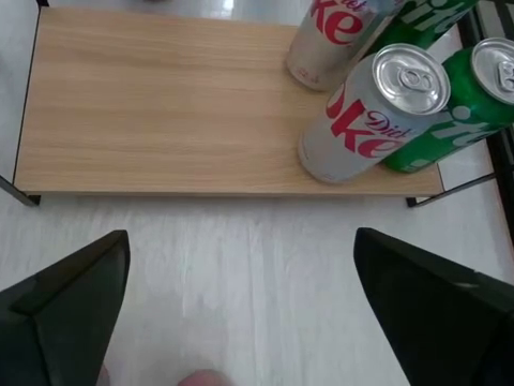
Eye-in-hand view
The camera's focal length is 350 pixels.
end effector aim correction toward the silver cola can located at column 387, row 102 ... Right 10.2 centimetres and up 3.2 centimetres.
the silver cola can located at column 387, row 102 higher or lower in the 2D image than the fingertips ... Higher.
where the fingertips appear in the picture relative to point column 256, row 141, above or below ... Below.
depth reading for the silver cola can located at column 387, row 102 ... 21.7 centimetres.
